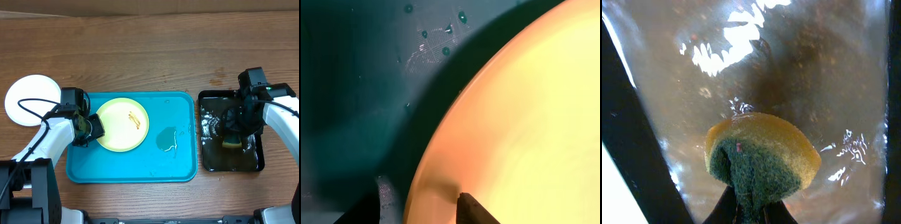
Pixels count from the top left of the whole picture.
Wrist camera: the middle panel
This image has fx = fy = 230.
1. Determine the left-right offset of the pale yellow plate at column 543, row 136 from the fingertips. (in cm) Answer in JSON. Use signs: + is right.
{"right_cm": 5.7}
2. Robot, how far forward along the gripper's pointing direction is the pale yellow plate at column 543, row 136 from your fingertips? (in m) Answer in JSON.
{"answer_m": 0.018}
